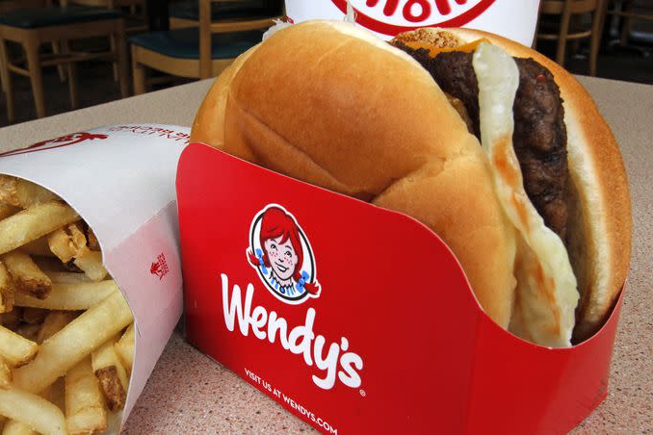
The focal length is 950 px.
Query: What's the camera depth reading for the beef patty, in centimetres? Tell me briefly.
Result: 22.7 centimeters, roughly.
Query: Report the point-to-point distance between the hamburger seen at <446, 156> and the beef patty seen at <527, 126>. Use centimetres. Tell me briefly.
Result: Looks like 2.0 centimeters.
Query: Give me the depth of the melted cheese slice. Use centimetres. Tell me briefly.
Result: Depth: 22.5 centimeters.
Query: Guess how far the hamburger is from the lens. Use centimetres. Tell me briefly.
Result: 22.9 centimeters from the camera.
Query: The surface at <51, 226> from the melted cheese slice seen at <534, 236>, distance, in centimetres? Tell me briefly.
Result: Straight line: 14.1 centimeters.
Query: which of the surface at <51, 226> and the surface at <330, 311> does the camera see from farther away
Tell me briefly.
Result: The surface at <51, 226>, I'd say.
